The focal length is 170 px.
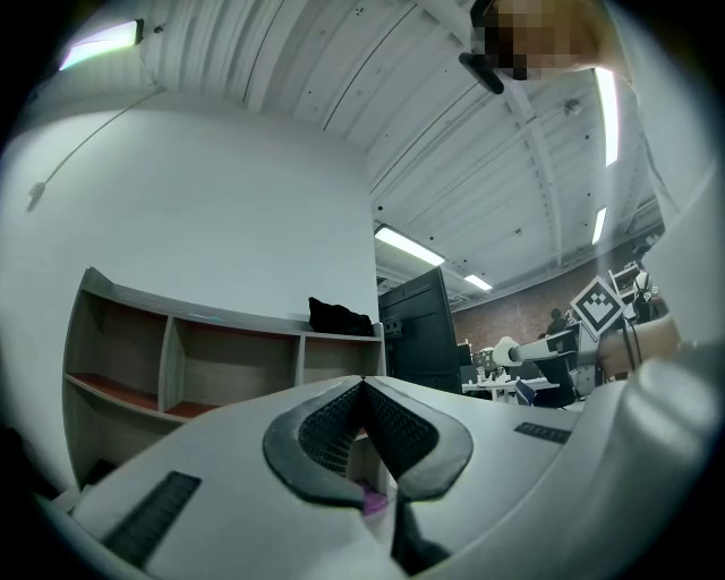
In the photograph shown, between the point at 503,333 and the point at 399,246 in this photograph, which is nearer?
the point at 399,246

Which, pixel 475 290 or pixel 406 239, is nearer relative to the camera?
pixel 406 239

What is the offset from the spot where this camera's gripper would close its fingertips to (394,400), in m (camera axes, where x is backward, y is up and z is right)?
(0.034, -0.003, 0.010)

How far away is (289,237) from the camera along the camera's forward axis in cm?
62.8

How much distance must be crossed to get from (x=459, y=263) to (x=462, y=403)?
144.84 inches

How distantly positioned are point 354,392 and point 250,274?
1.804 feet

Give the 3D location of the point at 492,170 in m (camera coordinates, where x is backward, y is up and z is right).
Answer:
(-1.366, 1.307, 1.456)

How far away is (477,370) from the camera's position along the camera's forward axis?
6.115ft

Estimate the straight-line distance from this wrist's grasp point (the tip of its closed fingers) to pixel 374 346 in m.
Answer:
0.476

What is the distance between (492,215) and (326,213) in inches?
96.69

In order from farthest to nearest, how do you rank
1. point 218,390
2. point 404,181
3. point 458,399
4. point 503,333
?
point 503,333 > point 404,181 > point 218,390 > point 458,399

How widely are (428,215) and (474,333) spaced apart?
3.994 meters

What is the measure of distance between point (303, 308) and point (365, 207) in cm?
73.3

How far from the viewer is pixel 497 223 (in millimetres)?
2081

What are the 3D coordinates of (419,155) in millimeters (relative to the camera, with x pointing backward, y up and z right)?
(-1354, 1294, 579)

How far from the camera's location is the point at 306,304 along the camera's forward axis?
578mm

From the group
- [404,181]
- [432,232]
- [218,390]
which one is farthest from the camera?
[432,232]

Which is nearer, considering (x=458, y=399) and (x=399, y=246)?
(x=458, y=399)

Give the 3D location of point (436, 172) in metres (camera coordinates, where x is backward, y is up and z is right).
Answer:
(-1.508, 1.232, 0.812)

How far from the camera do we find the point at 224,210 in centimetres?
50.6

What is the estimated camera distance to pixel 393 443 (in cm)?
7.1

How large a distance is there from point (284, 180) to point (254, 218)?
29.4cm

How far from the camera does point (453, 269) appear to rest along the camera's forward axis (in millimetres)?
3138

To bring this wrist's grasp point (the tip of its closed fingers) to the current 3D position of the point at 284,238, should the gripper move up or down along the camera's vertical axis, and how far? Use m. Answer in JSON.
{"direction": "up", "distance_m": 0.249}

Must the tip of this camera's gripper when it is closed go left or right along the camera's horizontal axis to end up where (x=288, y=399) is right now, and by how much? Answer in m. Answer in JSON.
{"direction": "left", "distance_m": 0.045}

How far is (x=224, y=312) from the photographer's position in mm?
420

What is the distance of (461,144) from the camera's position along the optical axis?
3.881ft
